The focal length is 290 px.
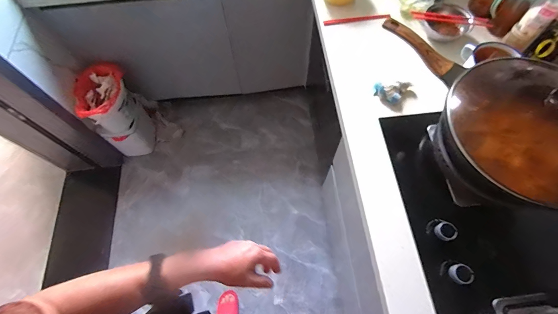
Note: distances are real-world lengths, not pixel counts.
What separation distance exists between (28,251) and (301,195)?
1.619m

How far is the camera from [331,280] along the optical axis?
1362 mm

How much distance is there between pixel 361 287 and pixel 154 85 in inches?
57.83

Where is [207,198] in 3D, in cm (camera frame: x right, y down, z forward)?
(-39.2, 22.9, 158.4)

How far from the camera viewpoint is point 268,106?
190.2 centimetres

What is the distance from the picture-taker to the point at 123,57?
1401 mm

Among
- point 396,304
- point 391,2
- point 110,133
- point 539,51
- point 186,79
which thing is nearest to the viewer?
point 396,304

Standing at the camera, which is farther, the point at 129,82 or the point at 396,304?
the point at 129,82

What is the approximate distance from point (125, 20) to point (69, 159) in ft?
2.975

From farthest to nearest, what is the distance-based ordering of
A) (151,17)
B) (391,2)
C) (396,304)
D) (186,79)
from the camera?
(186,79), (151,17), (391,2), (396,304)

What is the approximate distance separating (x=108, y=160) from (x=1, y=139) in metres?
0.492

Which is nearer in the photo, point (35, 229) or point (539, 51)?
point (539, 51)

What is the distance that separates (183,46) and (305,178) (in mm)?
962

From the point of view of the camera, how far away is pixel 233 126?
5.996ft

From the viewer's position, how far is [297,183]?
5.293 ft

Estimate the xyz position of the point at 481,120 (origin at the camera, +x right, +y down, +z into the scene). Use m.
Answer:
(0.441, -0.080, 0.635)

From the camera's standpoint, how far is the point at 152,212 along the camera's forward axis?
1.594 meters

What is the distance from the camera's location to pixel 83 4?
1100mm

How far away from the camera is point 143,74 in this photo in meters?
1.525

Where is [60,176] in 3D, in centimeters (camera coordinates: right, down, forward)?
(-128.0, 11.4, 168.2)

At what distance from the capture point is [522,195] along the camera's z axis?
1.870 feet

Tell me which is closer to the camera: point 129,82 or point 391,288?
point 391,288

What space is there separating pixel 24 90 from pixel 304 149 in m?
1.342
